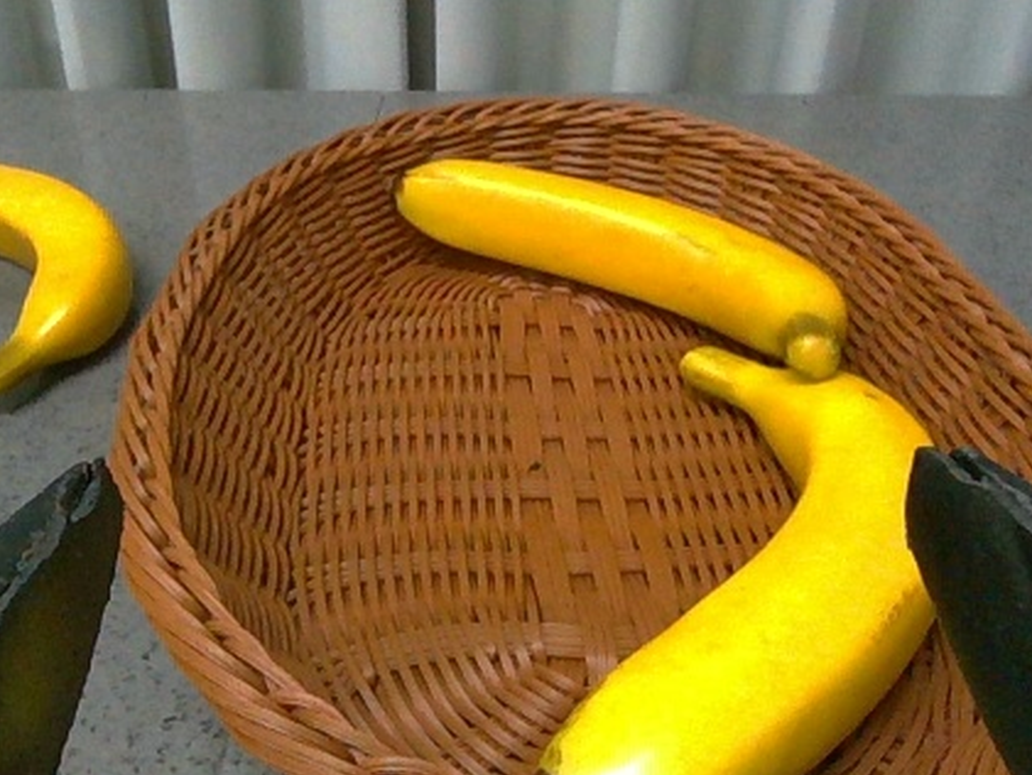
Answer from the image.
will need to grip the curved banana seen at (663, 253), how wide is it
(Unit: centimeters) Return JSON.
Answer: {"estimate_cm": 3.8}
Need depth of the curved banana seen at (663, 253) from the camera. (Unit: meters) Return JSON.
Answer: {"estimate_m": 0.362}
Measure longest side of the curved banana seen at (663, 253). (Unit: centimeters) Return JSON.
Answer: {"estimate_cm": 17.5}
